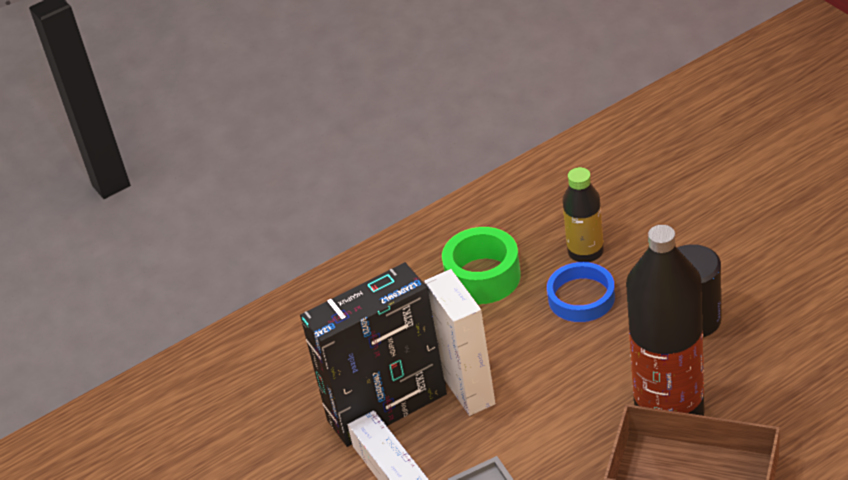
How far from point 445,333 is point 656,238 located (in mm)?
330

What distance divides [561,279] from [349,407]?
0.380m

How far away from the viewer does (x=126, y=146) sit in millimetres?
3806

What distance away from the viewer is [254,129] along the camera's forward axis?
3790 mm

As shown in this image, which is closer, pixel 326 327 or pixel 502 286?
pixel 326 327

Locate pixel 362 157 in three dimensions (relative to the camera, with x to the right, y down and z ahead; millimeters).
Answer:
(-136, -182, 3668)

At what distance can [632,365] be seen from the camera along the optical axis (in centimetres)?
203.9

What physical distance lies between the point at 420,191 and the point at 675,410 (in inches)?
62.26

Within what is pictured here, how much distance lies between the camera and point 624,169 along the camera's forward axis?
96.74 inches

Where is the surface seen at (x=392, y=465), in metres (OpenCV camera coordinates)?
(-0.039, 0.278, 2.045)

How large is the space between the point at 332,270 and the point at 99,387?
0.367 meters

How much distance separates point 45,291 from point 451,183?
88.8 centimetres

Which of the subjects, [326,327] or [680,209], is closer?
[326,327]

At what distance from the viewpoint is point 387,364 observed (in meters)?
2.085

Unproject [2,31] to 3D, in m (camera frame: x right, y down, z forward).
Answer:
(-1.071, -0.530, 4.217)

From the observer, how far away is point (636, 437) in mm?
2082

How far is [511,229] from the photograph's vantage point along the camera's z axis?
7.856 feet

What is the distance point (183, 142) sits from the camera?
378.9 centimetres

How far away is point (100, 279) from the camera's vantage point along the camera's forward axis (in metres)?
3.488

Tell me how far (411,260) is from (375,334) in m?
0.345
